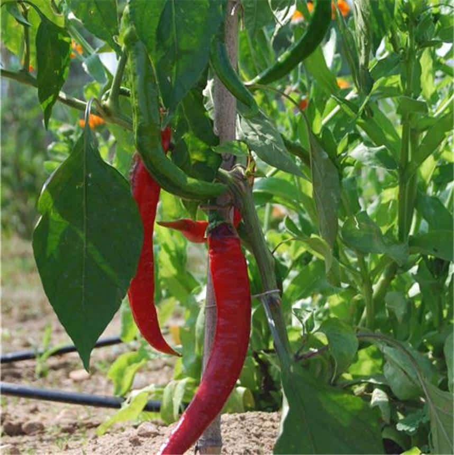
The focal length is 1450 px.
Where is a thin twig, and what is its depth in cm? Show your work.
Location: (311, 354)
Endpoints: (294, 359), (327, 348)
Size in pixels = sqrt((327 - 294)^2 + (359 - 348)^2) = 35 px
Actual size ≈ 2.3 cm
Depth = focal length * actual size / size in pixels = 1450 * 2.3 / 35 = 95.3 cm
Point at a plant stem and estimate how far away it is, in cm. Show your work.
Location: (406, 151)
Endpoints: (404, 241), (410, 24)
Size in pixels = sqrt((410 - 404)^2 + (241 - 24)^2) = 217 px
Actual size ≈ 17.2 cm
Depth = focal length * actual size / size in pixels = 1450 * 17.2 / 217 = 114.9 cm
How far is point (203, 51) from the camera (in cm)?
80.9
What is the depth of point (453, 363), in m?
1.139
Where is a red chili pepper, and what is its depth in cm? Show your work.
Location: (146, 257)
Endpoints: (156, 349), (161, 133)
Size in pixels = sqrt((161 - 156)^2 + (349 - 133)^2) = 216 px
Actual size ≈ 13.5 cm
Depth = focal length * actual size / size in pixels = 1450 * 13.5 / 216 = 90.6 cm
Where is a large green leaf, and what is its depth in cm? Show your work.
Location: (85, 243)
Endpoints: (85, 367), (88, 126)
Size in pixels = sqrt((88 - 85)^2 + (367 - 126)^2) = 241 px
Actual size ≈ 14.3 cm
Depth = focal length * actual size / size in pixels = 1450 * 14.3 / 241 = 86.0 cm
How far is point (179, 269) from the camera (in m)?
1.388
